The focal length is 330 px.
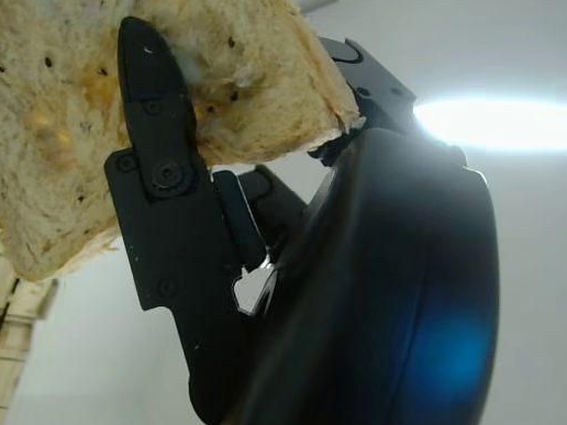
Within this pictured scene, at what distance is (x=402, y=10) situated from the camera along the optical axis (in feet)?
9.473

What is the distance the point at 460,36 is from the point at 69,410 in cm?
474.0

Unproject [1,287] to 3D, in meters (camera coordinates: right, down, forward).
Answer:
(-2.446, 0.650, 2.739)

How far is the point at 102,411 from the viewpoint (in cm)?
327.9

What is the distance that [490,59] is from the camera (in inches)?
87.54

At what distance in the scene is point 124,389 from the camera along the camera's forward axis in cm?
340.4

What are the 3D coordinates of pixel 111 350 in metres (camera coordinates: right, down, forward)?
(-1.725, 1.389, 3.260)

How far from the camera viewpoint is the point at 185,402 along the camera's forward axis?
3.033m

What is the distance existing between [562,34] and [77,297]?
416.3cm

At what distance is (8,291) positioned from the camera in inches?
109.20

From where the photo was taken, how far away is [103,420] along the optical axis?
10.563 feet

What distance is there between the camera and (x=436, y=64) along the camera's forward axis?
247.6 cm

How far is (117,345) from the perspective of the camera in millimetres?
3278

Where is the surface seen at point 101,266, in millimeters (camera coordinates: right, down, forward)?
(-1725, 511, 3063)
